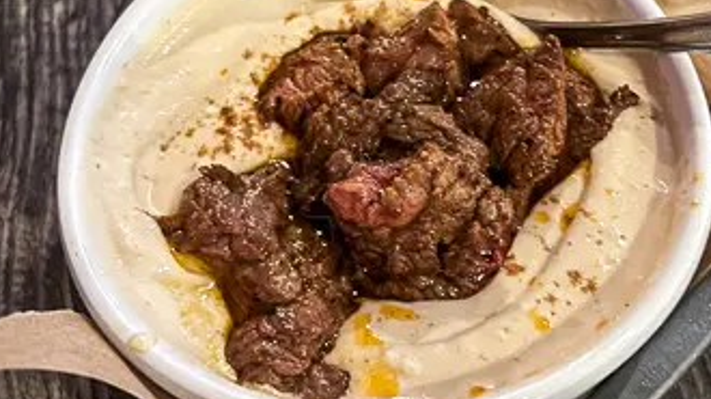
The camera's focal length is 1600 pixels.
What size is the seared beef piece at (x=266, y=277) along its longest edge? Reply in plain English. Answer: About 5.8 cm.
